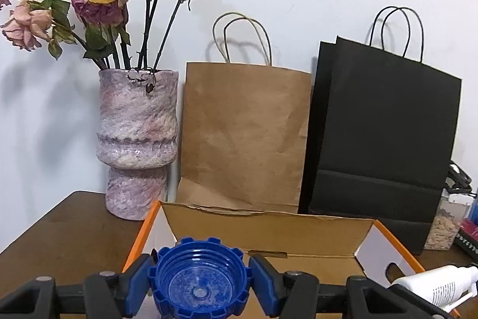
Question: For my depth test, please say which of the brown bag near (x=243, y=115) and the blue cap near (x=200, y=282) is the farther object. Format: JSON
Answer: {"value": "brown bag"}

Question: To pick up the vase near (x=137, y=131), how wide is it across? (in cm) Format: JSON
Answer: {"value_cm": 12.6}

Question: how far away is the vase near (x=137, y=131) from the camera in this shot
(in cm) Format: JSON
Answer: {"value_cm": 40.7}

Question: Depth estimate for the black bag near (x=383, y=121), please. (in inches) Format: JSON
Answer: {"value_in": 14.7}

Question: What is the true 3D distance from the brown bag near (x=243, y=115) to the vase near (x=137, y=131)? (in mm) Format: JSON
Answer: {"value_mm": 166}

